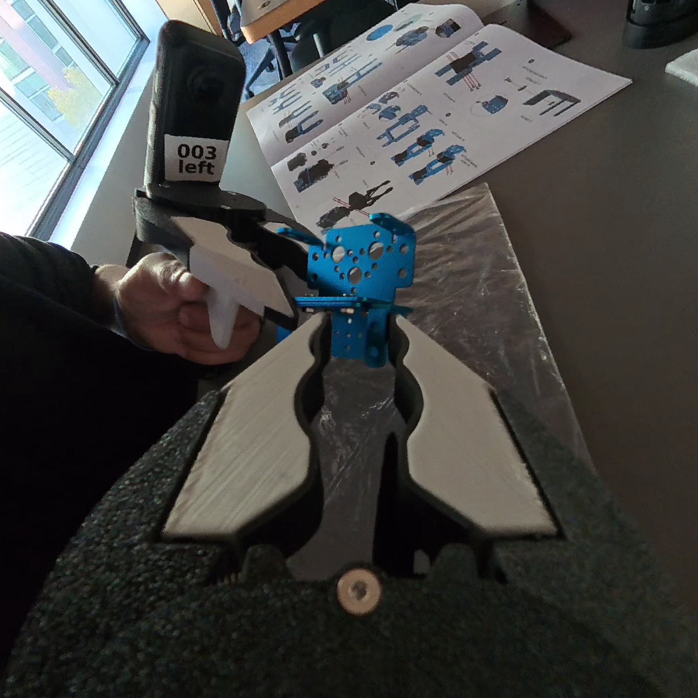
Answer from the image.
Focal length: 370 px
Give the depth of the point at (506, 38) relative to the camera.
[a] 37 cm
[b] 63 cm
[a] 37 cm
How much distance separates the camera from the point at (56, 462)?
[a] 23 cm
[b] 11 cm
[a] 23 cm
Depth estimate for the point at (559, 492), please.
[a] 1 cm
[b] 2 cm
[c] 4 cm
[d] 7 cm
[d] 7 cm
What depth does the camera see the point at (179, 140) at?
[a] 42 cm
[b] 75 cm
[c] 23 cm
[c] 23 cm
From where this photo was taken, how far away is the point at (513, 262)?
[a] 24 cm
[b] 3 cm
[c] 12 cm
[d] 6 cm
[a] 24 cm
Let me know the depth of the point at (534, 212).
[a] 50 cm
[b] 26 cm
[b] 26 cm
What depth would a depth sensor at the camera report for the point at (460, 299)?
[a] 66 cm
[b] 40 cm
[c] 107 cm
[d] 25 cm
[d] 25 cm
